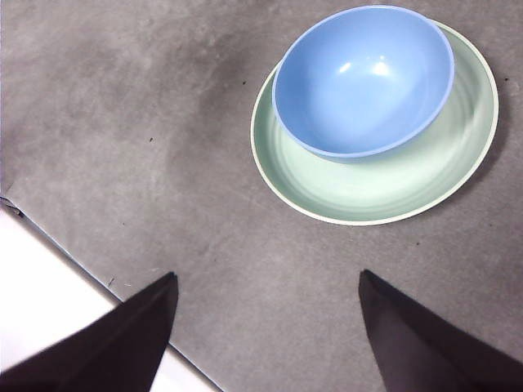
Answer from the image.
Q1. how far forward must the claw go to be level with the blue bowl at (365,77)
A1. ~26.9 centimetres

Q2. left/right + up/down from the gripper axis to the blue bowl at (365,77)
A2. right by 9.4 centimetres and up by 4.8 centimetres

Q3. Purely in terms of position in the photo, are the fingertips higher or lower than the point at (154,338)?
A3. higher

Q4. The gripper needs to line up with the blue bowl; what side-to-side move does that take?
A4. right by 9.4 centimetres

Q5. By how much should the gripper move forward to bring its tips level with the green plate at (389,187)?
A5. ~18.6 centimetres

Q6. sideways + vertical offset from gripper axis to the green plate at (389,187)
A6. right by 10.1 centimetres and down by 3.4 centimetres

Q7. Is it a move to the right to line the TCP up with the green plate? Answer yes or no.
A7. yes

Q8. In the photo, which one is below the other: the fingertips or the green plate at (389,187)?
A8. the fingertips

